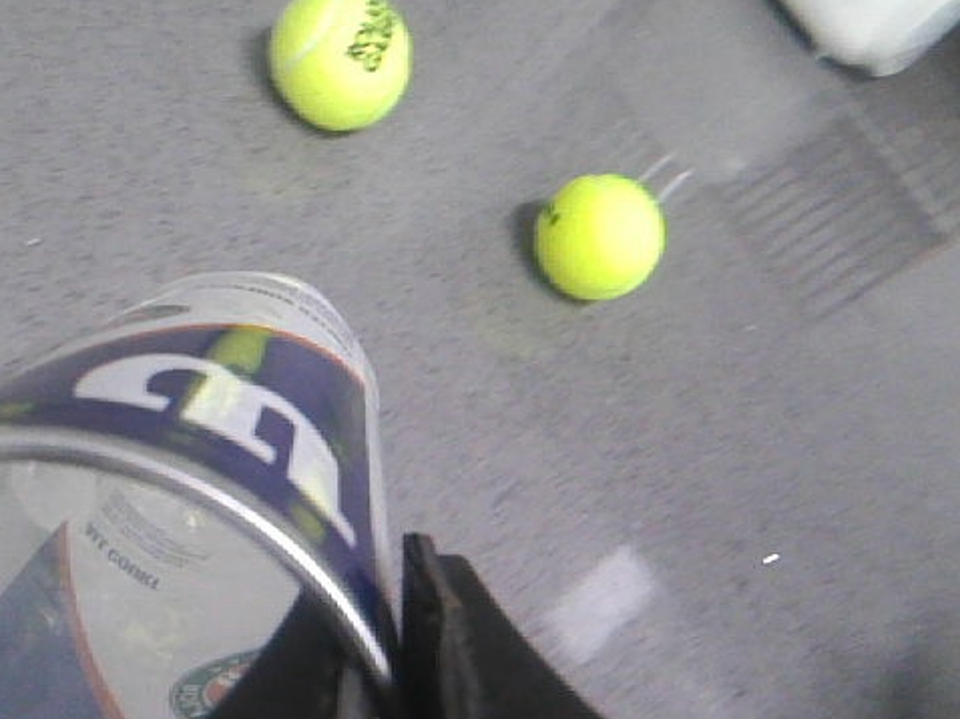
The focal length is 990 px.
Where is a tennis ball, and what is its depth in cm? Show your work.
Location: (338, 41)
Endpoints: (270, 56), (410, 56)
Span in pixels = 410 - 270 = 140 px
True span ≈ 6.5 cm
Distance from the camera = focal length * true span / span in pixels = 990 * 6.5 / 140 = 46.0 cm
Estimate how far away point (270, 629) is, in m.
0.18
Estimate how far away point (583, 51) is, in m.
0.68
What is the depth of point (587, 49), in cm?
68.7
